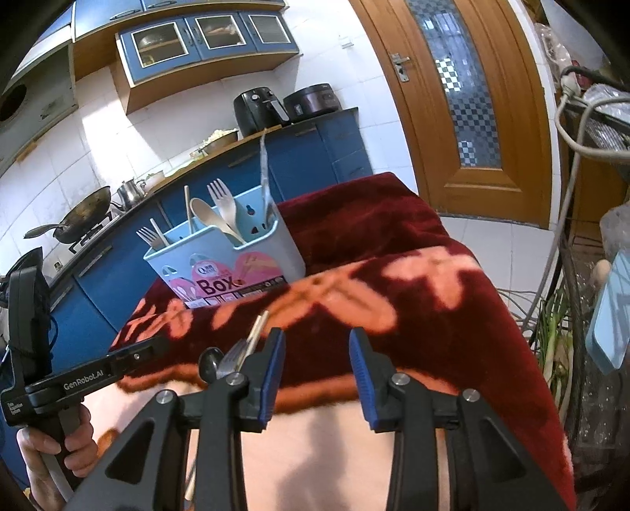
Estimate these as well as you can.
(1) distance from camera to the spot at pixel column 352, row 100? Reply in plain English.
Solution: I'd say 120.4 centimetres.
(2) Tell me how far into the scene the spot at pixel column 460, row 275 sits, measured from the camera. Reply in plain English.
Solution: I'd say 18.4 centimetres.
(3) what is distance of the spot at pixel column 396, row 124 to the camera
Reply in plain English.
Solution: It's 116.6 centimetres away.
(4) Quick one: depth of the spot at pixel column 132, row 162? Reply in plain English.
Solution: The camera is 87.0 centimetres from the spot at pixel column 132, row 162.
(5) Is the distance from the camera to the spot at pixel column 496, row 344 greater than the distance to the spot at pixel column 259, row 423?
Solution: yes
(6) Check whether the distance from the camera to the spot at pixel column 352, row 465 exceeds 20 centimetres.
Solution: no
